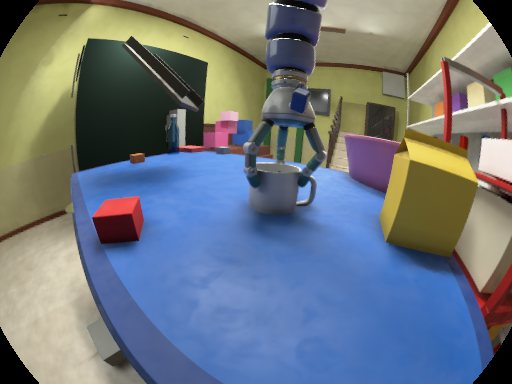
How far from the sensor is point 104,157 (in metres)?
1.123

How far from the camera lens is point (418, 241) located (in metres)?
0.172

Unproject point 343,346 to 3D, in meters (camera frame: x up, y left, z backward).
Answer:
(-0.112, -0.063, -0.079)

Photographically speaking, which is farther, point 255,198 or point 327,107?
point 327,107

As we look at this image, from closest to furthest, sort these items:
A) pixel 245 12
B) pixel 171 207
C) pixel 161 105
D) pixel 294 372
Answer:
pixel 294 372 → pixel 171 207 → pixel 161 105 → pixel 245 12

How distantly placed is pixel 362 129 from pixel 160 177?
4.783m

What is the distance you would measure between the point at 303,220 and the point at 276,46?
27.9 centimetres

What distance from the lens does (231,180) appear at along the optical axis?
18.23 inches

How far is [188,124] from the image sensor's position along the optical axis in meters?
1.885

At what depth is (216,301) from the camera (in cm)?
12.2

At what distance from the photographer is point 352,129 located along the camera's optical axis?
3.913 meters

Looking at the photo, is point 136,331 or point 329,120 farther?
point 329,120

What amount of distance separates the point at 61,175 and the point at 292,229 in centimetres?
280.8

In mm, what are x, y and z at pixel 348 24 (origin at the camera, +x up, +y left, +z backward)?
(3020, -1668, -1768)

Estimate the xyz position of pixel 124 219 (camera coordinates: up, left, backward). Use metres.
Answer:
(-0.033, 0.159, -0.167)

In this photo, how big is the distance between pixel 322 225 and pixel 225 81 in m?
4.290

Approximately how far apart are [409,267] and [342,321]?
133mm

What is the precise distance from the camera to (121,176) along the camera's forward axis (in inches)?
18.07

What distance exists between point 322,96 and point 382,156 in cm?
470.2

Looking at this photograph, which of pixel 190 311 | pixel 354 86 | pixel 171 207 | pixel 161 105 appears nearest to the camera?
pixel 190 311

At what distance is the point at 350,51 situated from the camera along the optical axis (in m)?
2.744

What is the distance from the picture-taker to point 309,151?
4.839 m
